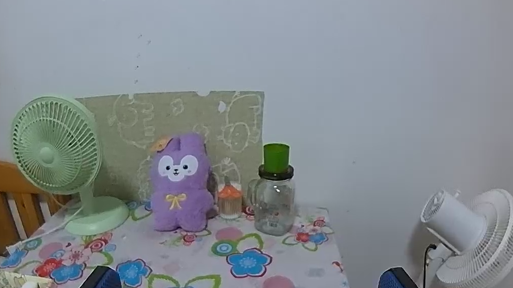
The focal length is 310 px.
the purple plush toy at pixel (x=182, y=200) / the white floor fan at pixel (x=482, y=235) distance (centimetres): 71.2
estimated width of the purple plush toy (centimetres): 12.5
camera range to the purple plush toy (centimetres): 66.8
